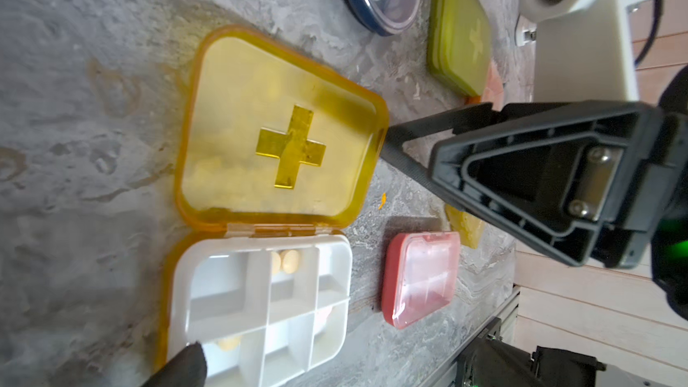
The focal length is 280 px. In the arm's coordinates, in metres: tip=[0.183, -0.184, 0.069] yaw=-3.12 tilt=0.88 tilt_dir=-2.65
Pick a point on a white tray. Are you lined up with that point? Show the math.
White tray: pixel (284, 311)
Where the gripper would land if it went straight down: (274, 313)
Offset right in the image ~ 0.007 m
Offset up in the image ~ -0.003 m
Image right, in the arm's axes = (cos(yaw), sin(yaw)) = (cos(-3.12), sin(-3.12)) = (-1.000, -0.022)
Image up, in the arm's axes = (-sin(yaw), cos(yaw)) = (0.022, -1.000)
Move = offset right * image right + offset up * image up = 0.007 * (-1.000, -0.022) + (-0.003) * (0.022, -1.000) = (-0.007, 0.003) m
Target = tip + move = (0.183, -0.184) + (-0.007, 0.003) = (0.176, -0.181) m
Length of the move = sqrt((-0.007)**2 + 0.003**2) = 0.008 m
Lined up (within 0.02 m)? 0.008 < 0.02, so yes
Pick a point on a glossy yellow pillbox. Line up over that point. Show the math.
Glossy yellow pillbox: pixel (286, 128)
Where the gripper would land if it went straight down: (274, 313)
Offset right in the image ~ 0.021 m
Offset up in the image ~ 0.077 m
Image right, in the arm's axes = (cos(yaw), sin(yaw)) = (cos(-3.12), sin(-3.12)) = (-1.000, -0.022)
Image up, in the arm's axes = (-sin(yaw), cos(yaw)) = (0.022, -1.000)
Move = offset right * image right + offset up * image up = 0.021 * (-1.000, -0.022) + 0.077 * (0.022, -1.000) = (-0.019, -0.077) m
Target = tip + move = (0.183, -0.184) + (-0.019, -0.077) = (0.164, -0.261) m
Length of the move = sqrt((-0.019)**2 + (-0.077)**2) = 0.079 m
Lined up to begin with (within 0.02 m)? 0.079 >= 0.02, so no
